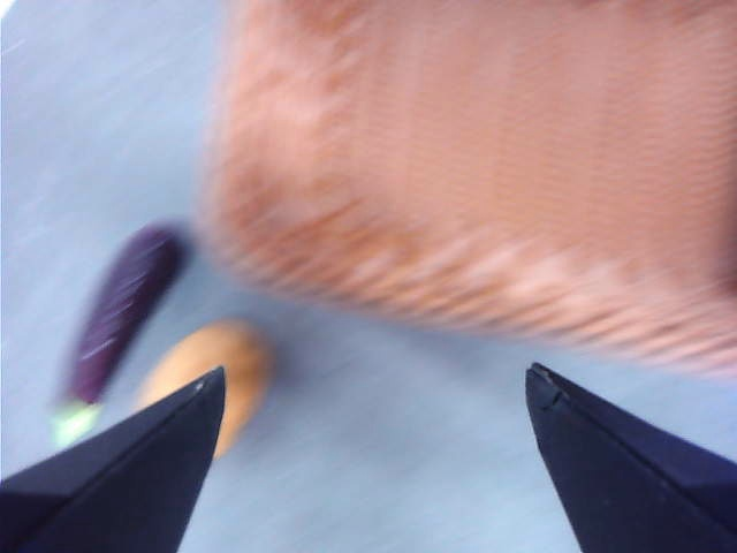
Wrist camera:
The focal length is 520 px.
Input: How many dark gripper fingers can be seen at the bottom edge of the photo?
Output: Two fingers
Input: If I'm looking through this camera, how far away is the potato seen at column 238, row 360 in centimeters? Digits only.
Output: 31.9
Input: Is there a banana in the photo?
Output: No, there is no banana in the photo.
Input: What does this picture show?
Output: A blurry view past two dark gripper fingers shows a reddish-brown woven basket, a long purple item with a pale green end, and a rounded orange-tan item on a grey-blue surface.
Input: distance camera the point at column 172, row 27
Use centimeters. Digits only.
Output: 47.9
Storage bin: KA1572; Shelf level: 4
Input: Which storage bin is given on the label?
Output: The storage bin is KA1572.
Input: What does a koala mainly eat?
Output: A koala mainly eats eucalyptus leaves.
